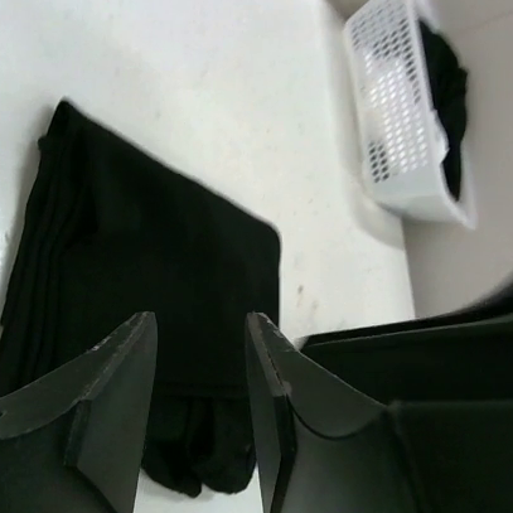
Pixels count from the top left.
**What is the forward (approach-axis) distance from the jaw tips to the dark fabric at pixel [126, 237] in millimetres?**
approx. 118 mm

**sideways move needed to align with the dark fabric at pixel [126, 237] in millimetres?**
left 47 mm

